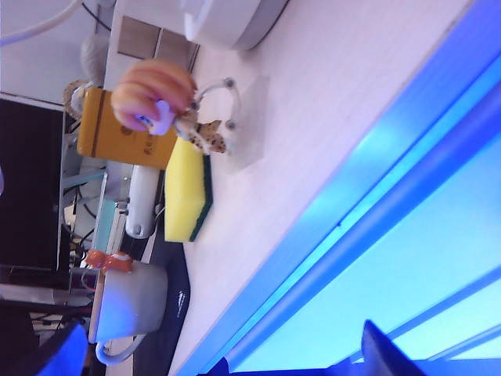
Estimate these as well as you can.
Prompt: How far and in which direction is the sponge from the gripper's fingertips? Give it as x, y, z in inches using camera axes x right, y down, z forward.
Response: (-2.1, -1.6, 9.6)

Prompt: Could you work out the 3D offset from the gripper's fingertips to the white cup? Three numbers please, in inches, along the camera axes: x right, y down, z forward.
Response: (-5.4, 4.1, 12.5)

